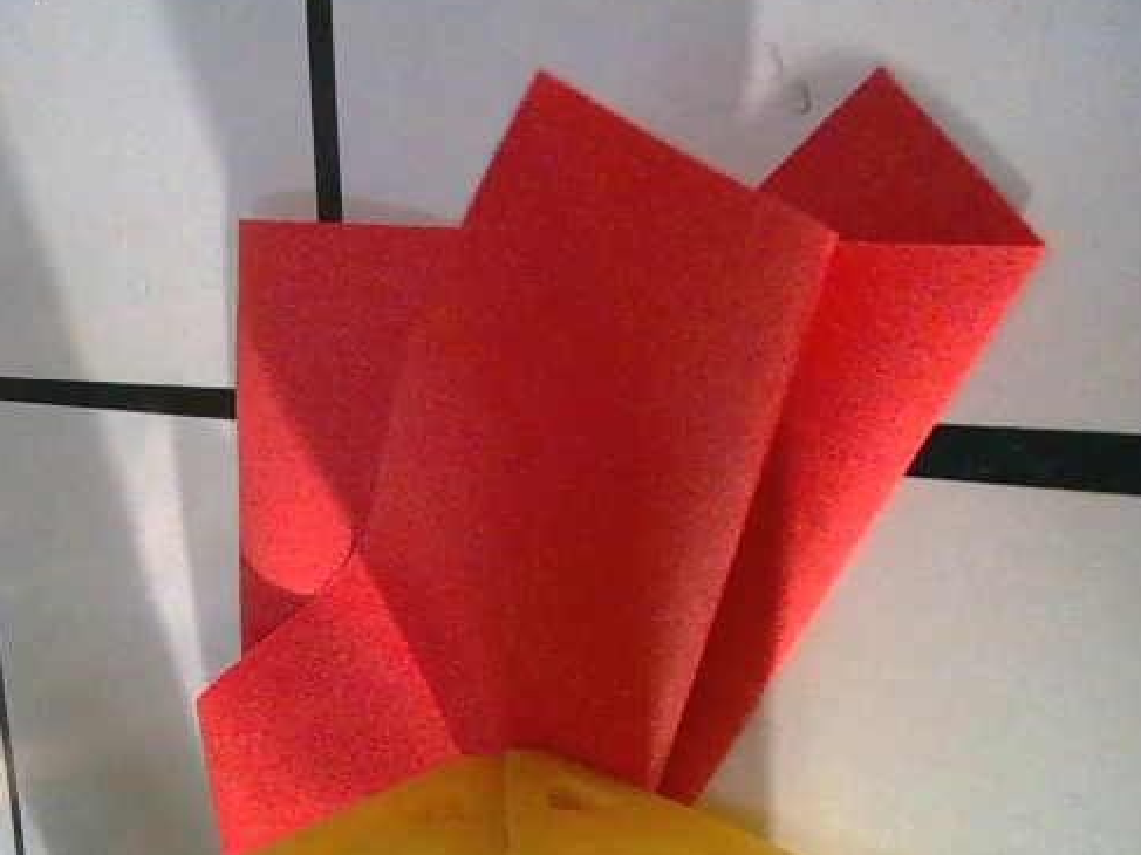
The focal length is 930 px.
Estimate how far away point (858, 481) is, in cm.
6.7
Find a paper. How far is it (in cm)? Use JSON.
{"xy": [521, 420], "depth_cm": 8.0}
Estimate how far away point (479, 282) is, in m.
0.081
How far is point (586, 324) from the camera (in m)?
0.075
